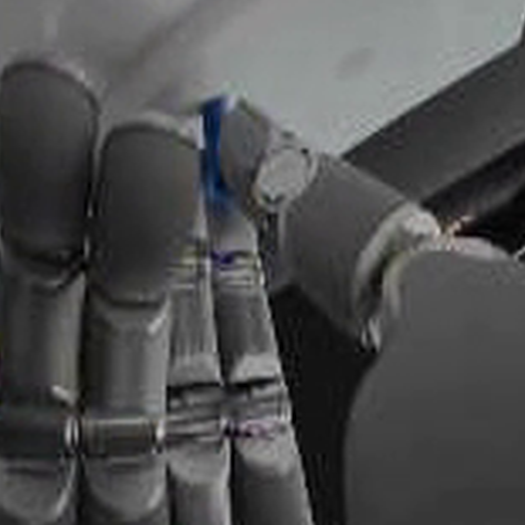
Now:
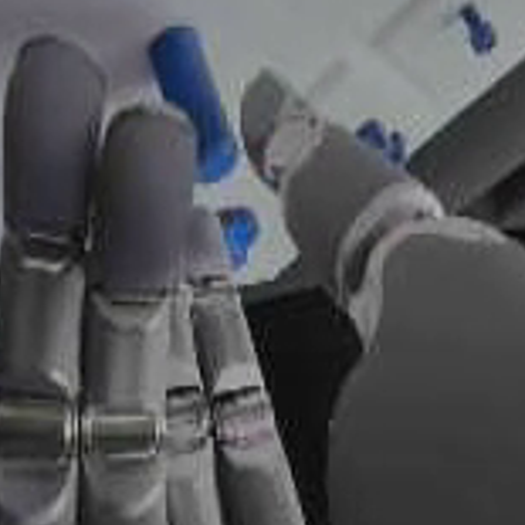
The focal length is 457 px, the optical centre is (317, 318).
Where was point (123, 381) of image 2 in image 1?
moved
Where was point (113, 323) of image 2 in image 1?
moved
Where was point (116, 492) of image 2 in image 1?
moved
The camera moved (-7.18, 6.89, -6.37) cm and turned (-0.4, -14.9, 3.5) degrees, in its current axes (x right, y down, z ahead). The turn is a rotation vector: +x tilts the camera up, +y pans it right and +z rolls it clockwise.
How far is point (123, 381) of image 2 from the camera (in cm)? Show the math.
Match in image 1: it moved, so can't triangulate
Estimated depth ≈ 8.4 cm
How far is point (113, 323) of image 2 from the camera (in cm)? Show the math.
Match in image 1: it moved, so can't triangulate
Estimated depth ≈ 8.2 cm
